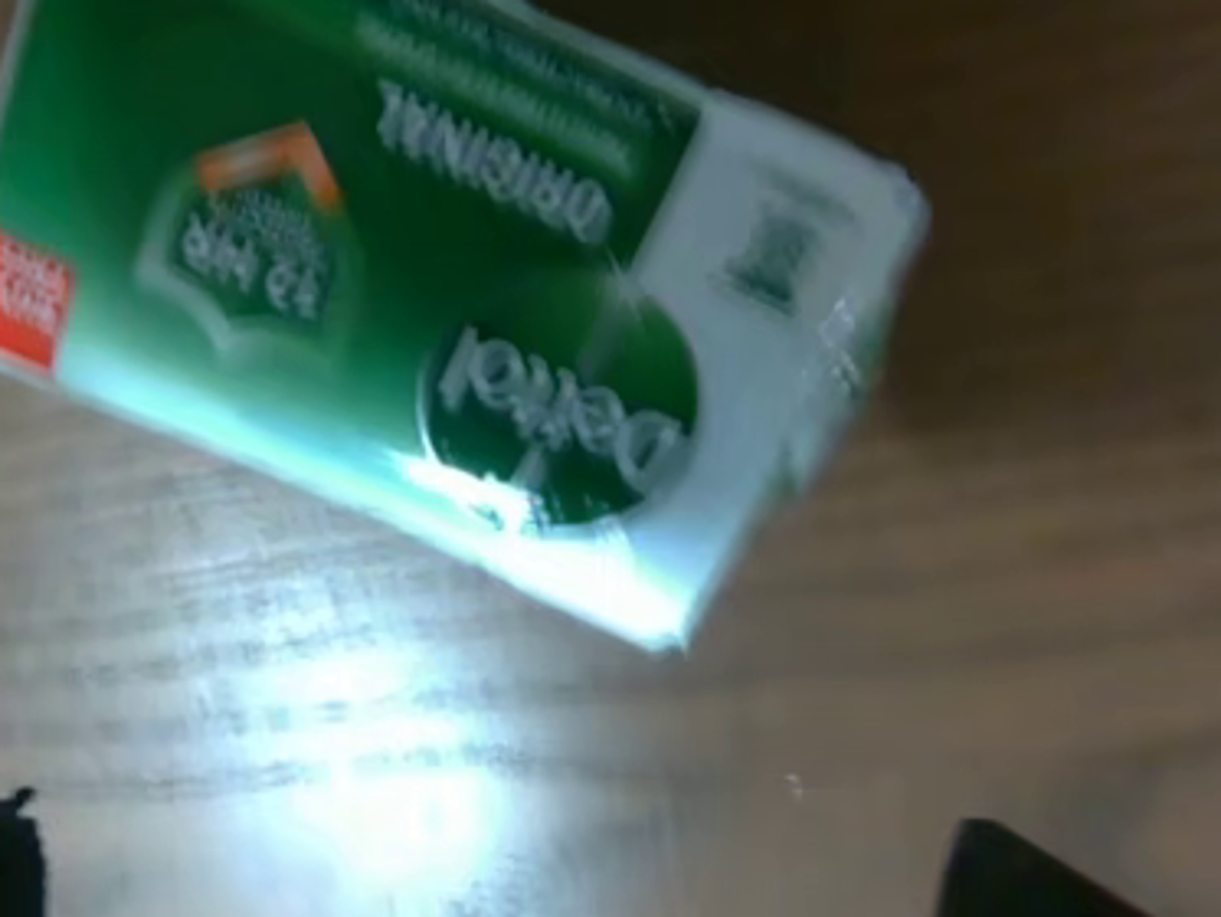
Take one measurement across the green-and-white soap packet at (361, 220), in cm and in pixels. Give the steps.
Physical size ≈ 8.7 cm
Endpoints: (6, 68), (842, 426)
Size in the image = √((842 - 6)² + (426 - 68)²) = 909 px
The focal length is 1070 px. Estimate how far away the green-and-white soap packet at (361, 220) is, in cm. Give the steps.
Distance from the camera = focal length × physical size / size in the image = 1070 × 8.7 / 909 = 10.2 cm
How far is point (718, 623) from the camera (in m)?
0.146
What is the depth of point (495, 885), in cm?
16.1
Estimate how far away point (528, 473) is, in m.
0.107
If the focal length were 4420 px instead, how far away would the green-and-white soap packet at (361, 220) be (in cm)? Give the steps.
Distance from the camera = focal length × physical size / size in the image = 4420 × 8.7 / 909 = 42.3 cm
